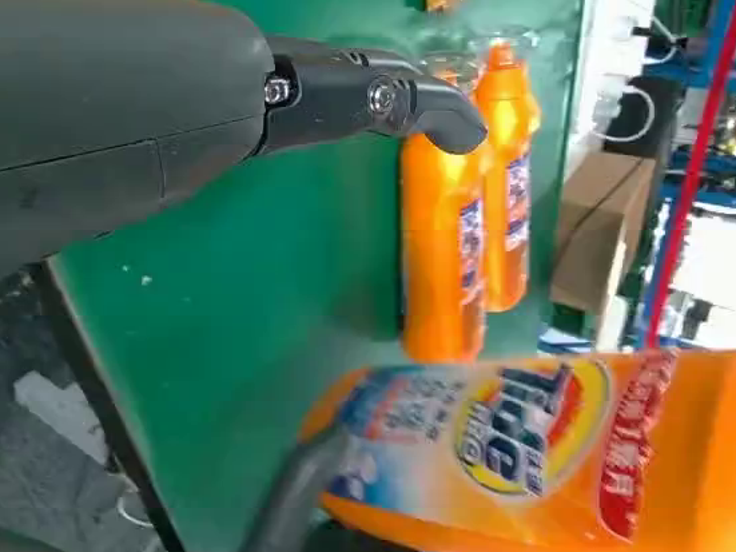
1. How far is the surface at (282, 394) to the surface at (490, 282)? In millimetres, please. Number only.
259
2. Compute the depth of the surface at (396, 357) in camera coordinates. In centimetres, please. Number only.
53.4
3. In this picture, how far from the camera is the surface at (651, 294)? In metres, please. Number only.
2.307
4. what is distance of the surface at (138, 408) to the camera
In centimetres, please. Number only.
28.7
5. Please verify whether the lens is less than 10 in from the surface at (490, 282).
no
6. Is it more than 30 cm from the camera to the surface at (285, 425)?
yes
